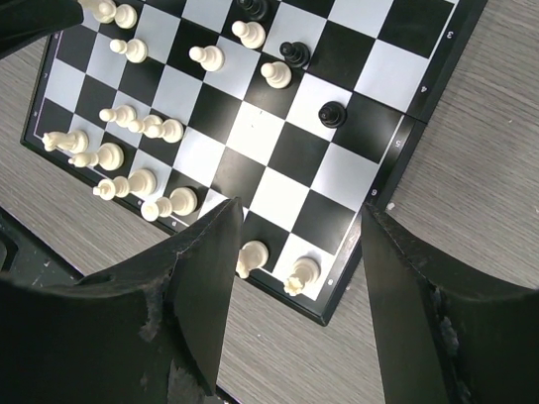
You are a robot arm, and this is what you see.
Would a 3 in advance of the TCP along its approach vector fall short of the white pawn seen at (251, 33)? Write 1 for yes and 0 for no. 1
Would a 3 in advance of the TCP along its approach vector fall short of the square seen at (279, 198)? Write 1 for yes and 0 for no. 0
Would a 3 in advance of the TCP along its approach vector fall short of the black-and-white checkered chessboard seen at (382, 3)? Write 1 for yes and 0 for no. 1
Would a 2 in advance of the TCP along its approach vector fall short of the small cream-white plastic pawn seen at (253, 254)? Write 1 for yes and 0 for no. 0
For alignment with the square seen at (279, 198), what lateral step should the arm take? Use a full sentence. The left-right offset of the square seen at (279, 198) with respect to the end effector is 1.4 cm to the left.
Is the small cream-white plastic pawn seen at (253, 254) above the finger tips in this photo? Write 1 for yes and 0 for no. 0.
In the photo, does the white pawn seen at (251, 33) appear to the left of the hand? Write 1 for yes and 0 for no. 1
